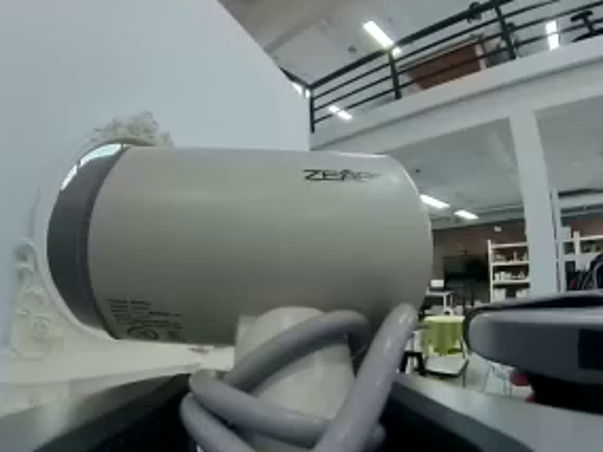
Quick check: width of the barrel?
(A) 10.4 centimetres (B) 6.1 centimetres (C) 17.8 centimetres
B
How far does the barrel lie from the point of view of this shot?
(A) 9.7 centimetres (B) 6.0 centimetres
A
